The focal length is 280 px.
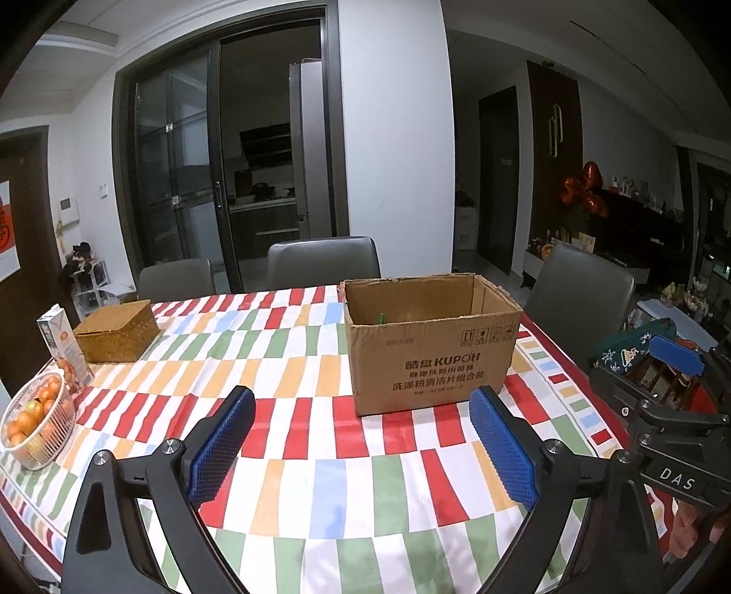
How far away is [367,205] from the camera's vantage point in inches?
56.23

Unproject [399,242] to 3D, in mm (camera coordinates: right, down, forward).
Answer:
(212, -384, 1534)

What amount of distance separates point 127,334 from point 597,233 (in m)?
3.35

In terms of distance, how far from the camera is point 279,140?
294.8 centimetres

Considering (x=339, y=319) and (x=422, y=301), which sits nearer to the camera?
(x=422, y=301)

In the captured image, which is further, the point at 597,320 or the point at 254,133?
the point at 254,133

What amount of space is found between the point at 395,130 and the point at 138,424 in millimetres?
1549

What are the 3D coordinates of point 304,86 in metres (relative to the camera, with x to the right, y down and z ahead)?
(-0.337, -1.321, 1.241)

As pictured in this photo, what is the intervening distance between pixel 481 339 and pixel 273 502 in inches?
12.80

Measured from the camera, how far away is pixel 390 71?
1.07 metres

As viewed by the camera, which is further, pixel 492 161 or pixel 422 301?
pixel 492 161

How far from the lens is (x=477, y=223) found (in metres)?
3.40

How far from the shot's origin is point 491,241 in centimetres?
314.6

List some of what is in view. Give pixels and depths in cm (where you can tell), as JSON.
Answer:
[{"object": "woven basket", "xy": [117, 331]}, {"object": "juice carton", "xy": [62, 345]}, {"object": "open brown cardboard box", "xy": [432, 352], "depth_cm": 33.6}]

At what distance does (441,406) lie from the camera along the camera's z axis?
1.282 feet

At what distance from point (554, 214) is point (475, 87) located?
196.2cm

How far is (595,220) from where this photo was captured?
6.354 feet

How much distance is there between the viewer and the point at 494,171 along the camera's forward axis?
2776 mm
